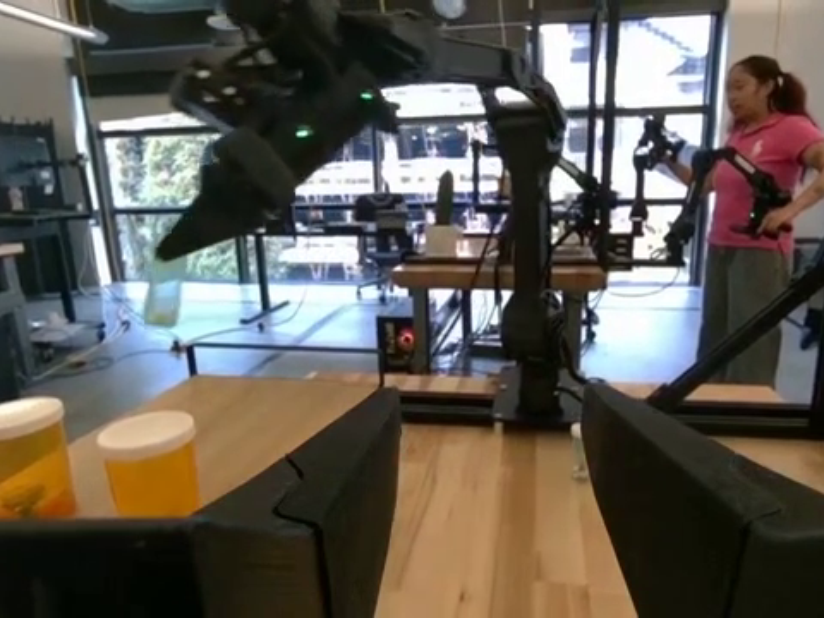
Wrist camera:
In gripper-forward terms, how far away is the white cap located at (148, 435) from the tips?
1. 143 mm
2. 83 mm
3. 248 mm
1. 143 mm
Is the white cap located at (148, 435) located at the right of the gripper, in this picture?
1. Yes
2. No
2. No
